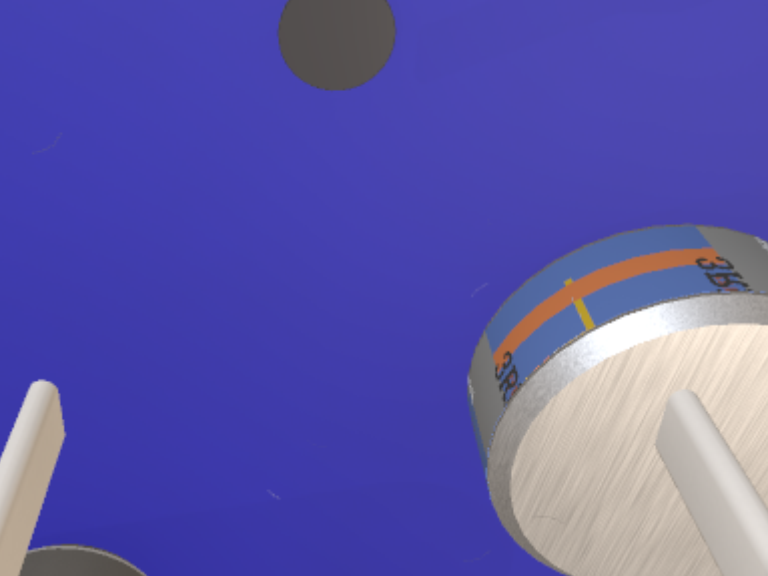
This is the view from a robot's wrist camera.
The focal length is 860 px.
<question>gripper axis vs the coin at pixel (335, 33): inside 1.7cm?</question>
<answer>No</answer>
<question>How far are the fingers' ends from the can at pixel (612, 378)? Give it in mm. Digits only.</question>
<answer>75</answer>
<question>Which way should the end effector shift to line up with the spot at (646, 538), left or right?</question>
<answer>right</answer>
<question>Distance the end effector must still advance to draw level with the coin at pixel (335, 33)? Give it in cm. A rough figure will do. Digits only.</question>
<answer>8</answer>
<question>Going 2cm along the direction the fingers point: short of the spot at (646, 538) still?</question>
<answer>Yes</answer>
